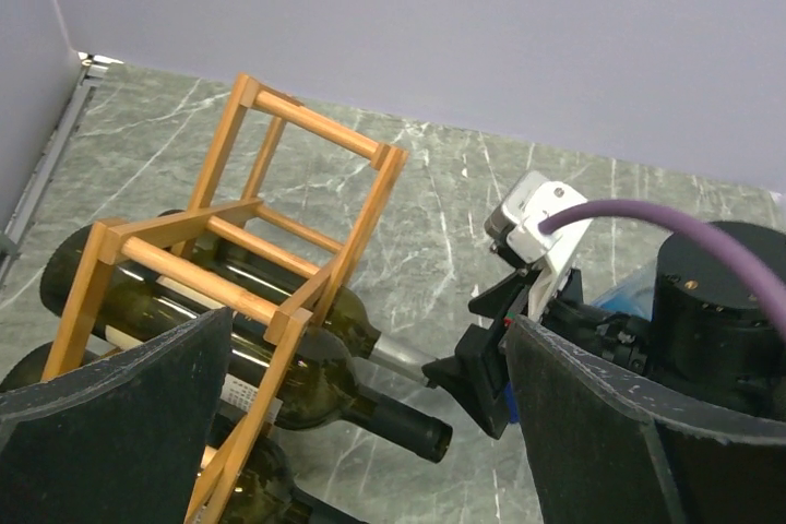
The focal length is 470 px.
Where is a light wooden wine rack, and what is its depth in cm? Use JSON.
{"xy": [123, 240], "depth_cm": 26.1}
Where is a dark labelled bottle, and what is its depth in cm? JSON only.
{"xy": [268, 499], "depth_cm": 34.4}
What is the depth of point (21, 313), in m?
0.456
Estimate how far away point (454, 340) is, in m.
0.552
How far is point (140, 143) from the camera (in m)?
0.579
